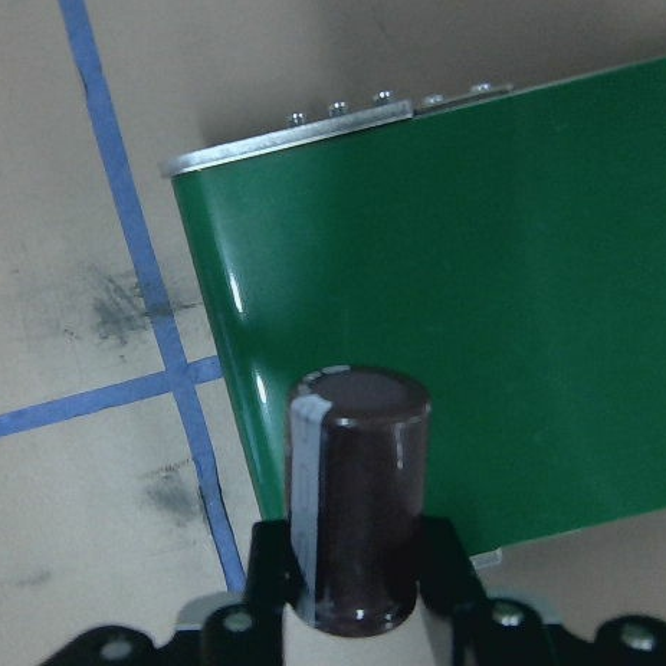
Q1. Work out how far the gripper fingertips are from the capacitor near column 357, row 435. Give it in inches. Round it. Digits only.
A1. 2

